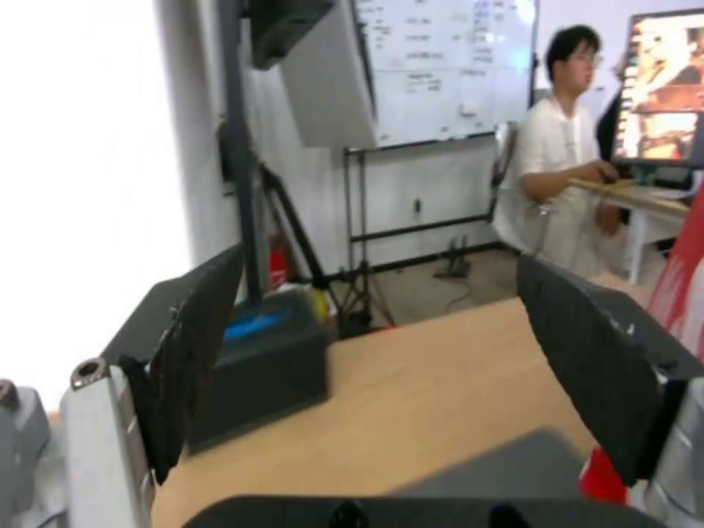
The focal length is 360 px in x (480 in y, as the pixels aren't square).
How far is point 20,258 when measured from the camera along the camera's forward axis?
1.551 ft

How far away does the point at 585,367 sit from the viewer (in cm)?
9.4

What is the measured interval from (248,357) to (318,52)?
1.291 metres

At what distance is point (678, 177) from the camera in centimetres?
127.3

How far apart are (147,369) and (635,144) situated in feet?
5.148

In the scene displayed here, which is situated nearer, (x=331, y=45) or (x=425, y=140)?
(x=331, y=45)

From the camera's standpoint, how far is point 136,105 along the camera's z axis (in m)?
0.473

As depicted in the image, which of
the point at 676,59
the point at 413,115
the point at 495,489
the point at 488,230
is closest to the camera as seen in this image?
the point at 495,489

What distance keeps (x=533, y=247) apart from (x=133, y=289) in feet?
6.364

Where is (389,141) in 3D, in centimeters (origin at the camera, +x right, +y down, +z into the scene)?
(29.1, -71.5, 275.3)

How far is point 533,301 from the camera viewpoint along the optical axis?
119 mm

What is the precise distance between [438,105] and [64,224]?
8.948 feet

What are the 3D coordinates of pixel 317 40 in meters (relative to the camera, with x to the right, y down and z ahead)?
(-0.136, -0.686, 1.454)

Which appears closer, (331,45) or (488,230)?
(331,45)

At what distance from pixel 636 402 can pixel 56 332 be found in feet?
2.125

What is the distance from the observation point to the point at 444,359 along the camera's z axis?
0.593 m

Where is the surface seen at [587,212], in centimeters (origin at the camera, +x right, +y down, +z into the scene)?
(109.2, -18.2, 163.5)

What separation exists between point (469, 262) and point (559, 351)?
125.72 inches

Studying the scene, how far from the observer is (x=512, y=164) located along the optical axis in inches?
82.60

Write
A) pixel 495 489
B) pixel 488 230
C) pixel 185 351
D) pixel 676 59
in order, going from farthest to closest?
pixel 488 230
pixel 676 59
pixel 495 489
pixel 185 351

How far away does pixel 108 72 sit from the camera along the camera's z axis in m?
0.456

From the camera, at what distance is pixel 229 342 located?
0.456 meters

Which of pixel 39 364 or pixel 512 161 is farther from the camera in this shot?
pixel 512 161
